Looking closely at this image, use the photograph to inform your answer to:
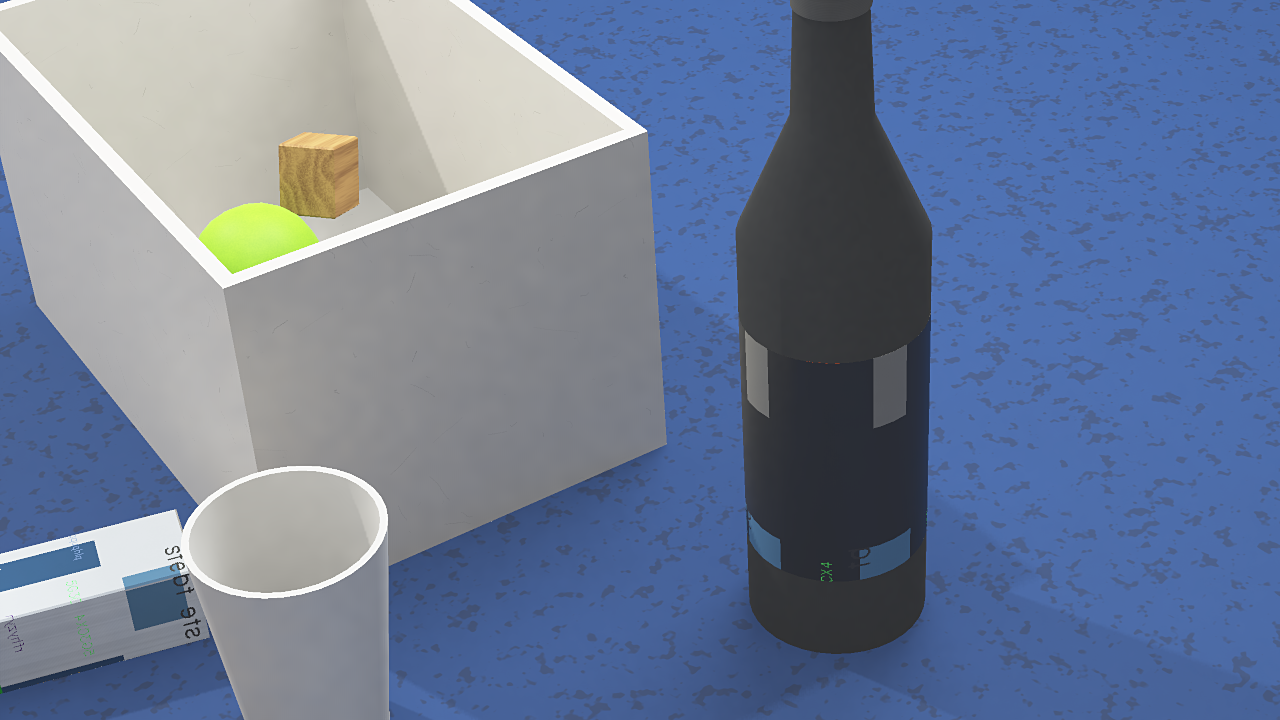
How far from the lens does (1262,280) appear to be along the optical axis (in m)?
1.201

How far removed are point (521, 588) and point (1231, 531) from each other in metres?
0.314

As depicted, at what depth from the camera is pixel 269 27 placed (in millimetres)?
1235

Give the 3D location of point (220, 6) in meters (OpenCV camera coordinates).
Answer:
(-0.215, -0.181, 1.213)

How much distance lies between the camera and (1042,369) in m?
1.149

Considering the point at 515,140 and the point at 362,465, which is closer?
the point at 362,465

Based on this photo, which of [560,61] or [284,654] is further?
[560,61]

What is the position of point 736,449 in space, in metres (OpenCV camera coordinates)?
(0.045, 0.042, 1.111)

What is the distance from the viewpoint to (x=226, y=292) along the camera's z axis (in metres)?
0.938

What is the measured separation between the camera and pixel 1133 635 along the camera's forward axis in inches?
39.06

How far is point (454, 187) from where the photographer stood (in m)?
1.209

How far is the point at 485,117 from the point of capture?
3.752 feet

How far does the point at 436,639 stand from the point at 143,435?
0.217 meters

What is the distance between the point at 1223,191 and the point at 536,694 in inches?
20.17

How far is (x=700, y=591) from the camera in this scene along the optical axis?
1030mm

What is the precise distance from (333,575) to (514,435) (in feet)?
0.427
